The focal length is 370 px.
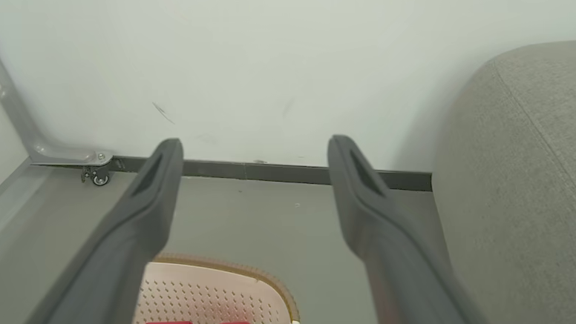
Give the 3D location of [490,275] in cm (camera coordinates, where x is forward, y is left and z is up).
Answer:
(36.4, -18.7, -10.6)

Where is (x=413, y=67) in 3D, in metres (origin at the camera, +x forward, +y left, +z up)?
(0.577, -0.186, 0.141)

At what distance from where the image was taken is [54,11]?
1.927 ft

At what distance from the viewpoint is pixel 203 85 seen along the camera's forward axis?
641mm

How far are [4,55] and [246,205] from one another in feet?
1.878

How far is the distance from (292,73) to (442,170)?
0.880 feet

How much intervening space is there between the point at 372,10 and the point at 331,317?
455mm

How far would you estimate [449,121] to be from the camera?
528 millimetres

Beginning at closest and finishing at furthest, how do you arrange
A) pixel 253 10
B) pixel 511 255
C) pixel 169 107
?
pixel 511 255
pixel 253 10
pixel 169 107

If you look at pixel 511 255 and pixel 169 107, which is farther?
pixel 169 107

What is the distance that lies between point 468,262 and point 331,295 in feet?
0.786

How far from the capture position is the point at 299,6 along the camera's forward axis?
0.542m

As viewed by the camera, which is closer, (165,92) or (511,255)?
(511,255)

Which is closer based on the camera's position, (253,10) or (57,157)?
(253,10)

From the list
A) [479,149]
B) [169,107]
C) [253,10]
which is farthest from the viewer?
[169,107]

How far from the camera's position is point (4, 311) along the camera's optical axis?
1.898 feet

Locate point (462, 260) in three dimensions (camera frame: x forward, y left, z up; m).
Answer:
(0.431, -0.192, -0.110)

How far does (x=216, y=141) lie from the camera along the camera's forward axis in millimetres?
713

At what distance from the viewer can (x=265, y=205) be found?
0.754 meters

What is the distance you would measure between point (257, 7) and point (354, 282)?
460 mm

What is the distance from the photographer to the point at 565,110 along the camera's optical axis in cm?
35.1

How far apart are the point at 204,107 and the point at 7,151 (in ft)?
1.592

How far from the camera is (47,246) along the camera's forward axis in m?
0.697
